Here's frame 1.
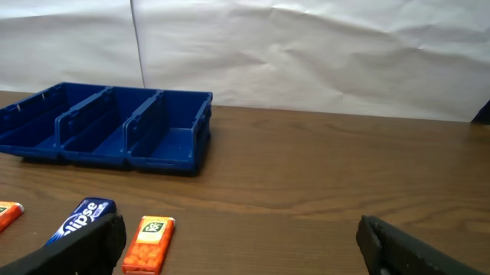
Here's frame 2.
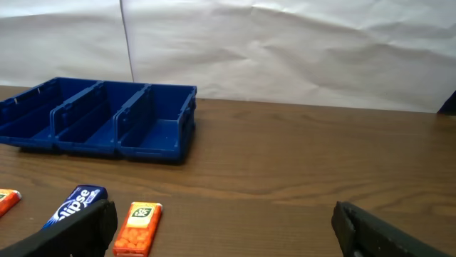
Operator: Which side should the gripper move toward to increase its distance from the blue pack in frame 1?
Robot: right
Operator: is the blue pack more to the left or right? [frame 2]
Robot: left
